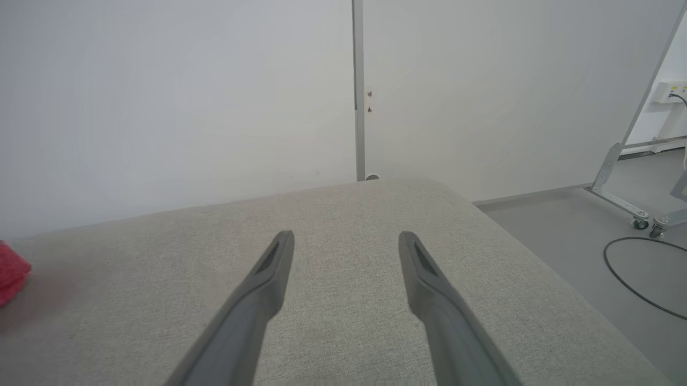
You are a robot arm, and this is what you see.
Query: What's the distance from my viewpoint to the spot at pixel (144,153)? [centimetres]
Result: 53.9 centimetres.
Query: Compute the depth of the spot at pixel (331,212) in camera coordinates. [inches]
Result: 15.8 inches.
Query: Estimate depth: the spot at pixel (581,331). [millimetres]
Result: 234 millimetres.
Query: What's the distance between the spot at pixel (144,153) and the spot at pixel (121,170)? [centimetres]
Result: 6.4 centimetres.
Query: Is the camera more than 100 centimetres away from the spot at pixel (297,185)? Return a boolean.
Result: False
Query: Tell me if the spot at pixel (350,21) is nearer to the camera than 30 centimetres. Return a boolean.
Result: False
